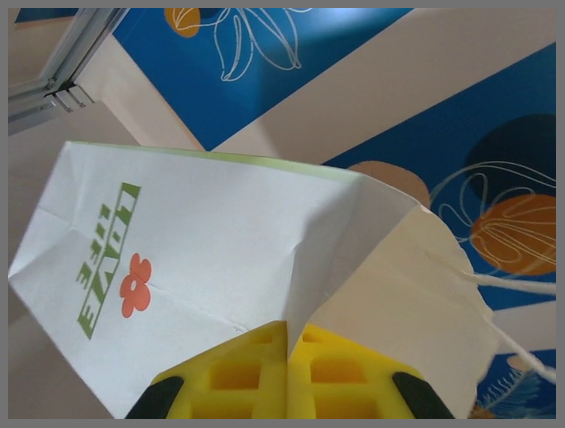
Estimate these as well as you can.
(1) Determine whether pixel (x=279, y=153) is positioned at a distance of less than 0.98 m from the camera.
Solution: Yes.
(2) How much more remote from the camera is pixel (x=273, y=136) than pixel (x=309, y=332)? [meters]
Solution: 0.495 m.
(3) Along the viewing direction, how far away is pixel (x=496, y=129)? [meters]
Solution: I'd say 0.464 m.
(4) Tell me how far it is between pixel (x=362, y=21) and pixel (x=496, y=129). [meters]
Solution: 0.236 m or so.
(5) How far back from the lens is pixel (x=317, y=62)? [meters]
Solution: It's roughly 0.488 m from the lens.
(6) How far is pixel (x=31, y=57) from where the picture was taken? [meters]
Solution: Pixel (x=31, y=57) sits about 0.533 m away.
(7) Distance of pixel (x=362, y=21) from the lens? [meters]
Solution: Pixel (x=362, y=21) sits about 0.444 m away.
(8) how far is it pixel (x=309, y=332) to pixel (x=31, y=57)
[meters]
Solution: It comes to 0.668 m.
